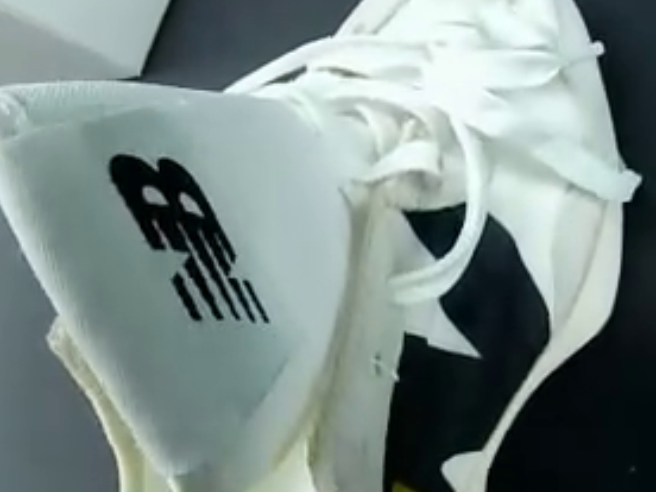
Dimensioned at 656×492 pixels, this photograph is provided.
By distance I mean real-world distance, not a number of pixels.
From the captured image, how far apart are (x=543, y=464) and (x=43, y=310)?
331 millimetres

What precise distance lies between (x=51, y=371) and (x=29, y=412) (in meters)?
0.049

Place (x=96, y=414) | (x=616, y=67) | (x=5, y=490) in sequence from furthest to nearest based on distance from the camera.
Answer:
(x=5, y=490), (x=96, y=414), (x=616, y=67)

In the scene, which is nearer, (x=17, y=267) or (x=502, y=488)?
(x=502, y=488)

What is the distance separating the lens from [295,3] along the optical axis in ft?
0.835

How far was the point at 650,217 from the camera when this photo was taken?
0.483ft

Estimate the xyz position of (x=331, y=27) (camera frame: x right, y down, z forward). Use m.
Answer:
(0.000, -0.110, 0.236)

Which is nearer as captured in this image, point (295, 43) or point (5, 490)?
point (295, 43)

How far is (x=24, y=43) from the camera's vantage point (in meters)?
0.266

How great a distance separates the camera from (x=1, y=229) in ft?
1.291

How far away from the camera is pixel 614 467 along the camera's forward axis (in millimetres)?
134

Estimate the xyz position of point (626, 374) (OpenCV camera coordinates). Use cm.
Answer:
(9.8, 4.0, 14.0)

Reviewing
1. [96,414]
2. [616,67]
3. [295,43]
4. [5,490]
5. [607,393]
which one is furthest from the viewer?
[5,490]

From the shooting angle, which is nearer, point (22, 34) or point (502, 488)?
point (502, 488)

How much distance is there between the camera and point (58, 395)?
296 mm

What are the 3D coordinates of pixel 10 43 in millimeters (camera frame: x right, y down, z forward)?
(-209, -138, 264)

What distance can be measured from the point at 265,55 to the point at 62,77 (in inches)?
6.91

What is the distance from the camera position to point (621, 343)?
5.65 inches

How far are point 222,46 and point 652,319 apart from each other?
0.258 metres

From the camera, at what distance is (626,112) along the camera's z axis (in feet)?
0.518

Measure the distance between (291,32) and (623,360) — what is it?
0.219 metres

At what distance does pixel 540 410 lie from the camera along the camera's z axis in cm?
15.2
